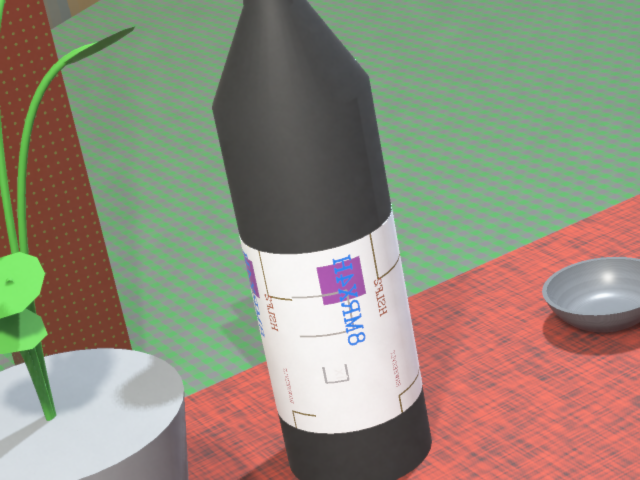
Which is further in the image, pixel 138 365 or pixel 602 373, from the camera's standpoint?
pixel 602 373

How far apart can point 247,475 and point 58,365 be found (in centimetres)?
15.9

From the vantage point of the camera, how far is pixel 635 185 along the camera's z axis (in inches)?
124.46

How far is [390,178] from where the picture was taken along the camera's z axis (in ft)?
11.182

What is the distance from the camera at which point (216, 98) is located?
89.1 cm

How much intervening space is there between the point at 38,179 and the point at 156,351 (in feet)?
1.736

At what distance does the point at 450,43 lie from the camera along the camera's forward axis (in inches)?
162.88

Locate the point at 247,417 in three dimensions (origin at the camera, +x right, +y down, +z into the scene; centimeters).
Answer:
(-4.7, 11.4, 105.2)

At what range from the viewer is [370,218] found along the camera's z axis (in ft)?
2.942

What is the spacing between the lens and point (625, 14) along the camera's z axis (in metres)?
4.101

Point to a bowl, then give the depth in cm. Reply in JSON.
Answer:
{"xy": [596, 294], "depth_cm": 110.7}

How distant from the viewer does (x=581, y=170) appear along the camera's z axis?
3272 millimetres

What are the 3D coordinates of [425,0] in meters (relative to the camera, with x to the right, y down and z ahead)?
(0.291, -0.660, 4.512)

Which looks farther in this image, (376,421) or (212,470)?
(212,470)

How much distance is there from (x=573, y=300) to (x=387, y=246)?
0.765 feet

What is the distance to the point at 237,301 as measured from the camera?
3.007 metres

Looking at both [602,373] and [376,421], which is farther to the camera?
[602,373]

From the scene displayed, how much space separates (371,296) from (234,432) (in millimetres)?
178
